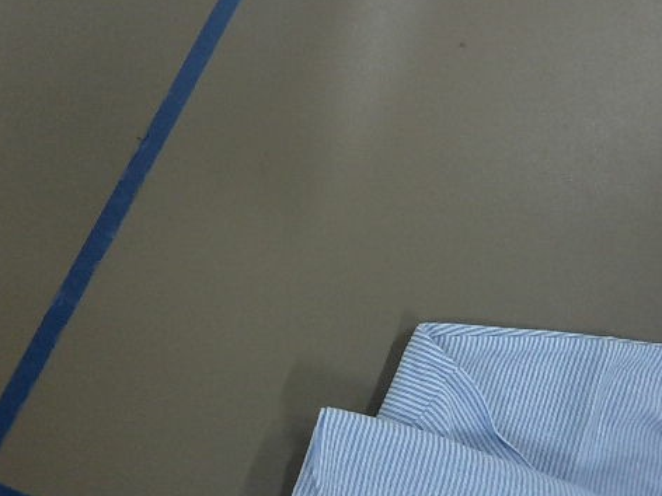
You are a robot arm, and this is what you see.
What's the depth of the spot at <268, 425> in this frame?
about 29 cm

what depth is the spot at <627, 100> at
about 35 cm

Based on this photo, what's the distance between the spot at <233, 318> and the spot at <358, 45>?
about 15 cm

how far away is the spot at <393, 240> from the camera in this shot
about 32 cm

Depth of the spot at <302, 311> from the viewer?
about 30 cm

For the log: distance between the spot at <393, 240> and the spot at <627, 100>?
about 16 cm

